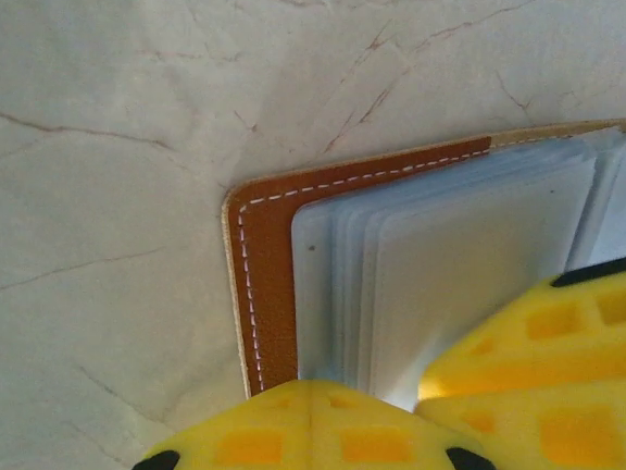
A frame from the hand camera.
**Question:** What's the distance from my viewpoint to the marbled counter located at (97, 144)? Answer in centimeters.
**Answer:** roughly 5.6 centimeters

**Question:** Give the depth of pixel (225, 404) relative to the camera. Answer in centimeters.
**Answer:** roughly 8.7 centimeters

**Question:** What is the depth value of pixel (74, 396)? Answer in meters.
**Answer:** roughly 0.068 meters

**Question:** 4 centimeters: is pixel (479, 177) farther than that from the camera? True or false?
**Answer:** true

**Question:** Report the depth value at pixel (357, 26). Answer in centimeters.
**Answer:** roughly 7.0 centimeters

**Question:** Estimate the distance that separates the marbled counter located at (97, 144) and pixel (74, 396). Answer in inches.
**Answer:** roughly 1.6 inches

